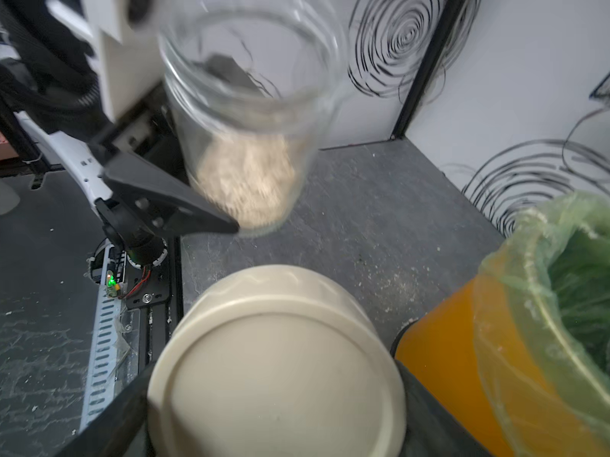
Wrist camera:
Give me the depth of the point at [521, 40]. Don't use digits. sixty centimetres
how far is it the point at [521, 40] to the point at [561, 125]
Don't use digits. nineteen centimetres
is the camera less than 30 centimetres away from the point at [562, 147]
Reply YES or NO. NO
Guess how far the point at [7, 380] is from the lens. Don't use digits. thirty-one centimetres
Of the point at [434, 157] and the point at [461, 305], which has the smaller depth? the point at [461, 305]
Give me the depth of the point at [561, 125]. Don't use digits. fifty-six centimetres
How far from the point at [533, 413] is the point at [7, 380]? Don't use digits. fifty-nine centimetres
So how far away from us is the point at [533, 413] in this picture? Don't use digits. twenty centimetres
